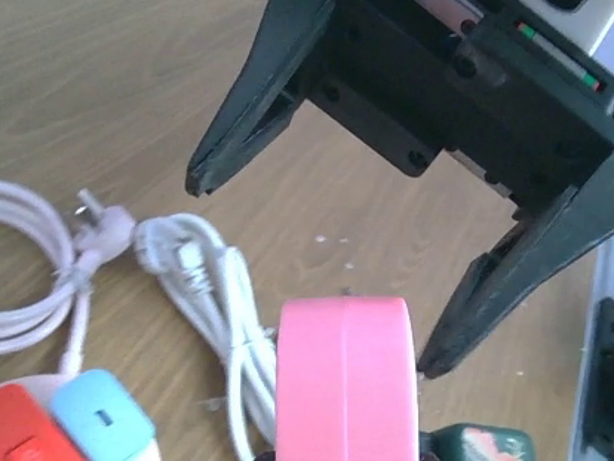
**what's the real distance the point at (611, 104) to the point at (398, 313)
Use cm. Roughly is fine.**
13

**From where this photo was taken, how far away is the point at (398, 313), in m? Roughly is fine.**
0.07

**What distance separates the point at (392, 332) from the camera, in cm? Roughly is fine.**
7

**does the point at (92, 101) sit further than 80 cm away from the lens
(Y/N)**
N

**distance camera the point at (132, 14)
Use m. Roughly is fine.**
0.54

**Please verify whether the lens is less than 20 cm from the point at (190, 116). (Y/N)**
N

